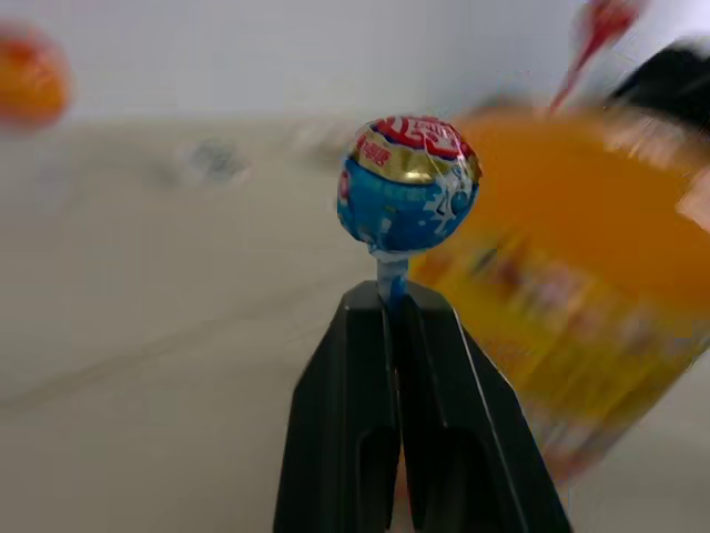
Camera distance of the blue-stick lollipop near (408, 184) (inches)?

2.9

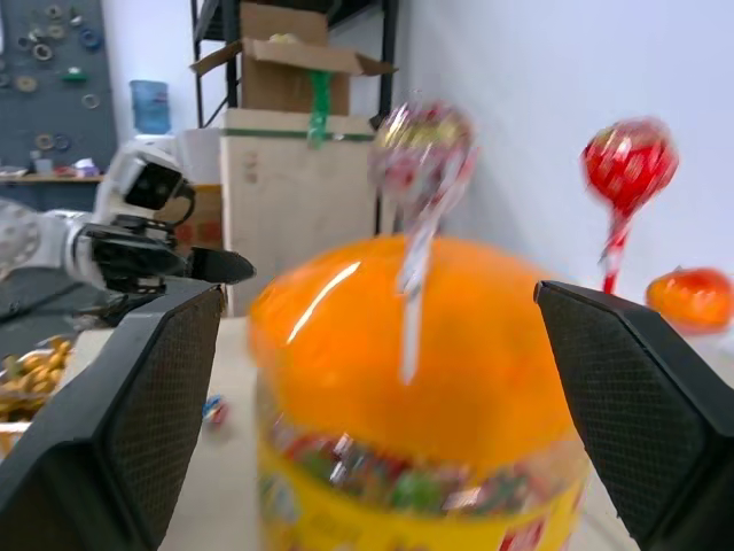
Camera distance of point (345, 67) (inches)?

38.2

